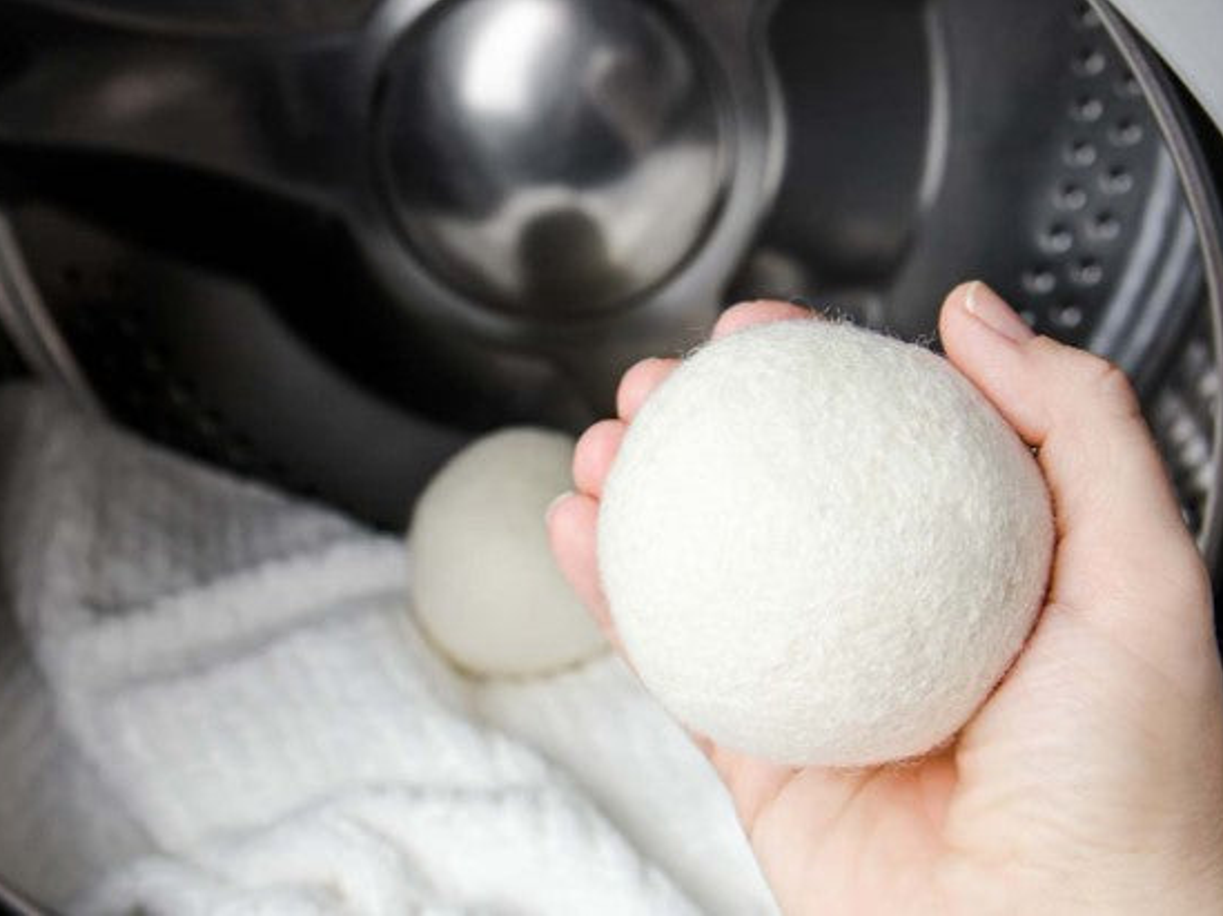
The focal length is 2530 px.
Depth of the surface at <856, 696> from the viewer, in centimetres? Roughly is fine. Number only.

40

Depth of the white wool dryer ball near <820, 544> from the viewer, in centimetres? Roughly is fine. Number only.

40

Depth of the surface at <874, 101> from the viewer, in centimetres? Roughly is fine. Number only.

56

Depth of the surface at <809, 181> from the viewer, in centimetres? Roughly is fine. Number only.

57

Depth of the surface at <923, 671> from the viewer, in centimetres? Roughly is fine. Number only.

40

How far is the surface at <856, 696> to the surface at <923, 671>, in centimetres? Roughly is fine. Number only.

1

